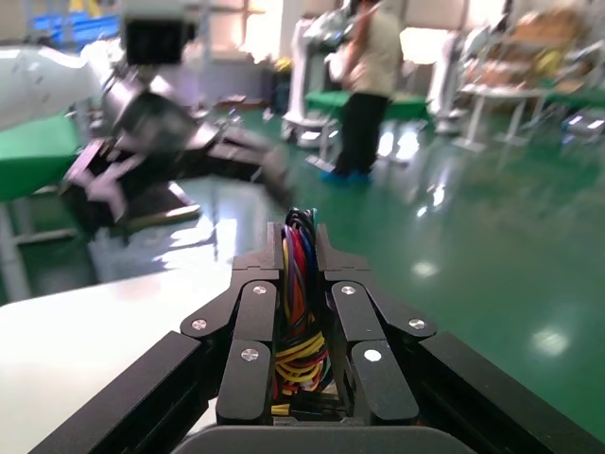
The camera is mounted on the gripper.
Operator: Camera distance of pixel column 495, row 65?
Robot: 561.8 cm
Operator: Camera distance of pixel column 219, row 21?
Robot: 458.3 cm
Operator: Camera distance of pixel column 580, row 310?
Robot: 215.2 cm
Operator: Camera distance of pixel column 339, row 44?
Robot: 396.7 cm
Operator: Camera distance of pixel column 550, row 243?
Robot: 279.7 cm
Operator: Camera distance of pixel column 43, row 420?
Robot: 66.4 cm
